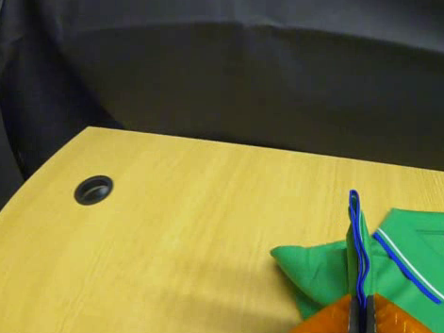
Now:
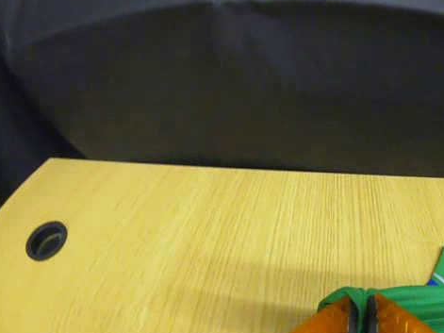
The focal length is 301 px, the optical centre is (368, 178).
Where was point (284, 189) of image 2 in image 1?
[282, 163]
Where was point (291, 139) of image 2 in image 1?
[292, 127]
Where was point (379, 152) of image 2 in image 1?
[355, 142]
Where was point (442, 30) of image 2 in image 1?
[408, 57]
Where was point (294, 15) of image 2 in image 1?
[302, 40]
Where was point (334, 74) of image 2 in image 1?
[326, 84]
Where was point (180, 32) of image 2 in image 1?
[216, 43]
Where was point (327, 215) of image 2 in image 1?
[311, 184]
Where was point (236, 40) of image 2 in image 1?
[258, 53]
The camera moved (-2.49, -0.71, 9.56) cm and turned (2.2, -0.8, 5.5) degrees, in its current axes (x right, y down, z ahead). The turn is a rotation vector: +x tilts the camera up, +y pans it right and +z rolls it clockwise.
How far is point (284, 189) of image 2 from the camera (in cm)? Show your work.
Same point in image 1: (282, 163)
Lens distortion: small
Without the rotation = (282, 163) rotated by (-2.2, 0.8, -5.5) degrees = (286, 183)
Shift in y = 183 - 189 = -6 px, too small to triangulate
Estimated depth ~ 24.8 cm
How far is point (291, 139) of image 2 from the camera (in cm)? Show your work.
Same point in image 1: (292, 127)
Lens distortion: too large to triangulate
Estimated depth ~ 25.8 cm
